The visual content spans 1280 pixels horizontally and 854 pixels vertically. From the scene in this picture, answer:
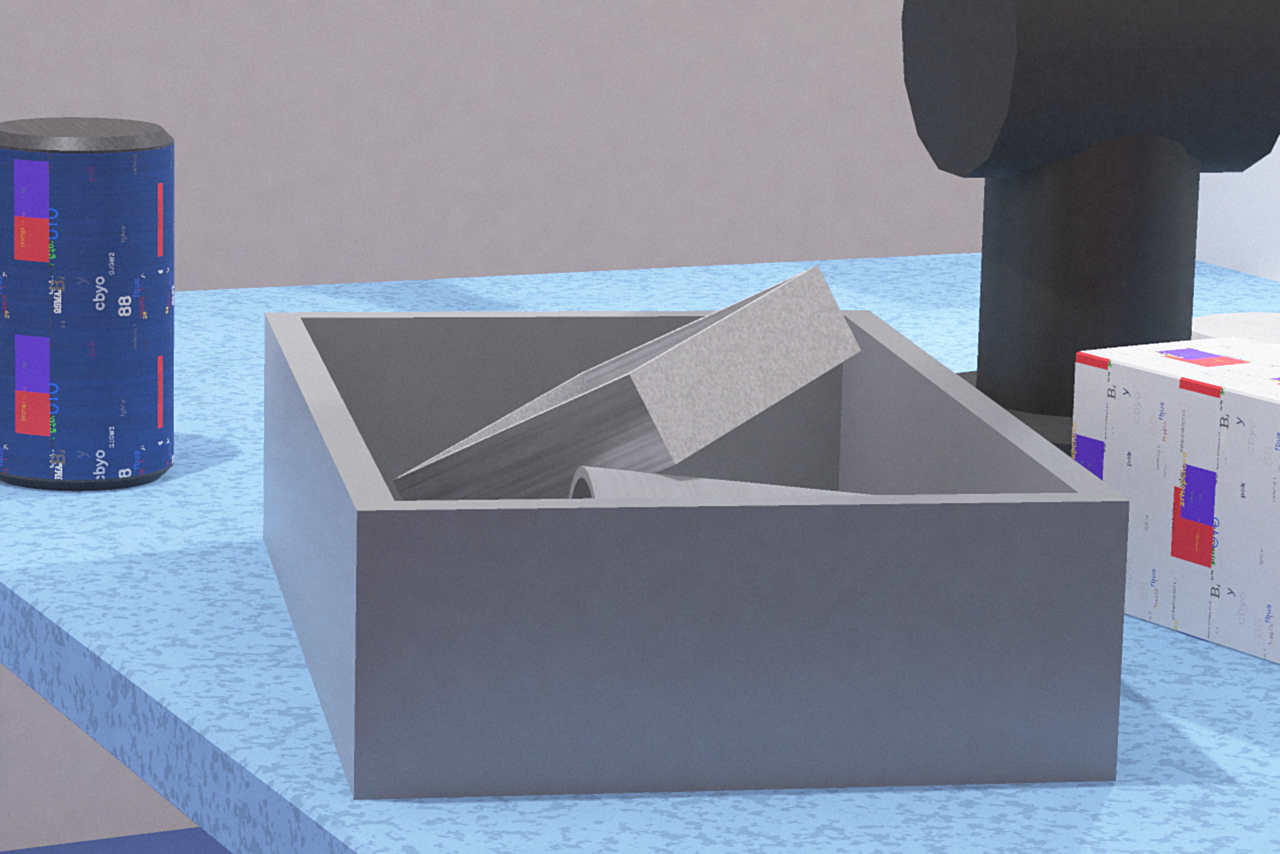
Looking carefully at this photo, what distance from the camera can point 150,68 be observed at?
147.44 inches

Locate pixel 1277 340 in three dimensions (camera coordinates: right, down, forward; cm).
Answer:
(24.4, -3.3, 151.2)

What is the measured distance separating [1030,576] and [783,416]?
0.951 ft

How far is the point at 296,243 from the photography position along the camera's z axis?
3.849 m

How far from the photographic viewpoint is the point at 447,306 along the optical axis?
1759 millimetres

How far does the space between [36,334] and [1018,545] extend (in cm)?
44.8

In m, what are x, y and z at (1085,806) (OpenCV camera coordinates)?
(0.114, 0.097, 1.012)

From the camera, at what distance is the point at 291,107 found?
382.1 centimetres

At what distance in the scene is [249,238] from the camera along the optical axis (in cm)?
382.5

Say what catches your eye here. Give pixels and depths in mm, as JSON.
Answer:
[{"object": "tray", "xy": [649, 399], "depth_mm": 1062}]

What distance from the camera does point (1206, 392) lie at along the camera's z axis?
117.6cm

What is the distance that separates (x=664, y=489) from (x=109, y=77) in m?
2.741

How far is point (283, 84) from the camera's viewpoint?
3.812 m

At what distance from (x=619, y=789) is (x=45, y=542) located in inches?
12.99

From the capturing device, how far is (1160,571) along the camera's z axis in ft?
3.939

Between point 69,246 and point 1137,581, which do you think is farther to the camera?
point 69,246

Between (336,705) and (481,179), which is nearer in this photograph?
(336,705)

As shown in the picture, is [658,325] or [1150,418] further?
[658,325]
